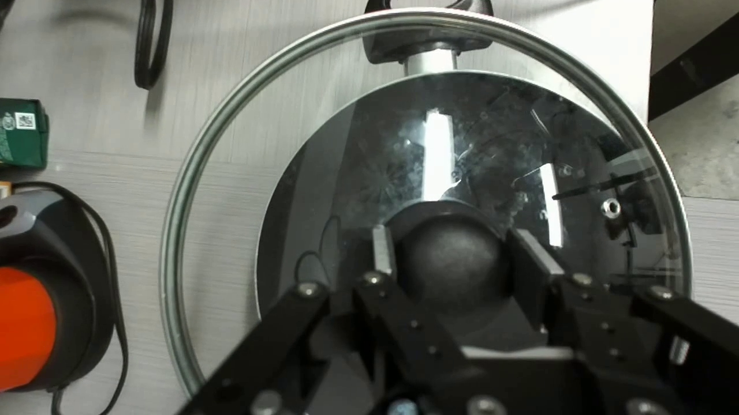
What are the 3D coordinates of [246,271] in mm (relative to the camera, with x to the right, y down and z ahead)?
(-112, 56, 380)

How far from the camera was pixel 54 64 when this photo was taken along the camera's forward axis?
0.435 metres

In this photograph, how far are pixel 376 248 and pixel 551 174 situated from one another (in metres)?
0.118

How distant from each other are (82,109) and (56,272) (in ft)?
0.548

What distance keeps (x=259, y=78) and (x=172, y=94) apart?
24.0 centimetres

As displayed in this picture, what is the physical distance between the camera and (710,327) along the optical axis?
0.104m

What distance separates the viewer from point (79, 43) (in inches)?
16.99

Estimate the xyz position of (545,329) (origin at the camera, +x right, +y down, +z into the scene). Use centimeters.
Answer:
(5.7, 3.9, 13.9)

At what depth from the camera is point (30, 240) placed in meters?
0.367

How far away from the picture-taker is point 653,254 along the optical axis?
218mm

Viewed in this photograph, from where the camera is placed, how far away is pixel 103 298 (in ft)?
1.271

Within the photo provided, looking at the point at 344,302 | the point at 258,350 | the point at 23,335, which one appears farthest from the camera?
the point at 23,335

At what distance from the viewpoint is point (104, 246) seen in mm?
405

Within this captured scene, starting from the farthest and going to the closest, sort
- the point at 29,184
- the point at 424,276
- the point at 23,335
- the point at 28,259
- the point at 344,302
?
the point at 29,184 > the point at 28,259 > the point at 23,335 > the point at 424,276 > the point at 344,302

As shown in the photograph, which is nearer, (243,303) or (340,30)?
(340,30)

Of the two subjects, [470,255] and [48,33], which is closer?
[470,255]

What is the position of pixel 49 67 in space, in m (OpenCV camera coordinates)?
(-0.330, -0.146, 0.436)

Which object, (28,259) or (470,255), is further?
(28,259)

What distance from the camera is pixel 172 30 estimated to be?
414 millimetres

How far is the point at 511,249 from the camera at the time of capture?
164 mm

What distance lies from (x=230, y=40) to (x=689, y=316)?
40.8 centimetres

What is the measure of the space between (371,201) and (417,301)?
72mm

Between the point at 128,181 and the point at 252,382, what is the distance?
38.8cm
